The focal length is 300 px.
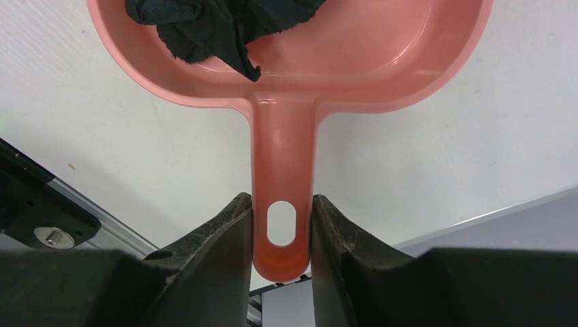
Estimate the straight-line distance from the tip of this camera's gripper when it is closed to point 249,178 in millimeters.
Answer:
59

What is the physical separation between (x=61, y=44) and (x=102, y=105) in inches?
1.41

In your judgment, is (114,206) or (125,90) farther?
(114,206)

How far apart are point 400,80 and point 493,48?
62 mm

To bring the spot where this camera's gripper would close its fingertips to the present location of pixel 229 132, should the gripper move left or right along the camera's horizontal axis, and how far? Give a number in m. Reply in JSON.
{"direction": "left", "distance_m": 0.032}

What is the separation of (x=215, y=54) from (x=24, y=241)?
26.0 cm

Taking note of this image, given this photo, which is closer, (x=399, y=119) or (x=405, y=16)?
(x=405, y=16)

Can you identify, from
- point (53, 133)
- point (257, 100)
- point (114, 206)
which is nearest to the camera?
point (257, 100)

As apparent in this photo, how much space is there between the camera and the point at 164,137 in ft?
0.60

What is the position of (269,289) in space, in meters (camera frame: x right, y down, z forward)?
(-0.019, 0.139, 0.323)

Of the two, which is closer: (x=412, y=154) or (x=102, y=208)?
(x=412, y=154)

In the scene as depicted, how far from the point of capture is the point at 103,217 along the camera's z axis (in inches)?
9.28

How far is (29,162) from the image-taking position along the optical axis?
0.20 meters

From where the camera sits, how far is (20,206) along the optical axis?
22.4 centimetres

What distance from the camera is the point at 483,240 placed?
239 mm

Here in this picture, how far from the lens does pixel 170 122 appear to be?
177mm

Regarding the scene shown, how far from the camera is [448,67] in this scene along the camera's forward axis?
108 mm

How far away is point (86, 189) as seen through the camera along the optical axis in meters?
0.21

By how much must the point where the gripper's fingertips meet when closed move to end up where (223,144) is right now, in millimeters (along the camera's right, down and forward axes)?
(-37, -30, 37)

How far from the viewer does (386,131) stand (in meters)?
0.18

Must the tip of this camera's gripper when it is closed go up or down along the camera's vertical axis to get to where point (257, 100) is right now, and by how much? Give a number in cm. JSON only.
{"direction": "up", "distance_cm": 4.3}

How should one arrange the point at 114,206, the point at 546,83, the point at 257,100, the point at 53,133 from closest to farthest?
the point at 257,100 → the point at 546,83 → the point at 53,133 → the point at 114,206

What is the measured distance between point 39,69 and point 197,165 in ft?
0.33

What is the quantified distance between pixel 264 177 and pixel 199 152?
8.3cm

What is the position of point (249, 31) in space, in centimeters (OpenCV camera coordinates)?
(-1.4, -5.0, 11.2)

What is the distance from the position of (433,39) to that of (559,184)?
160 millimetres

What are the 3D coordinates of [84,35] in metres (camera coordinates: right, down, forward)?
(-0.101, -0.064, 0.147)
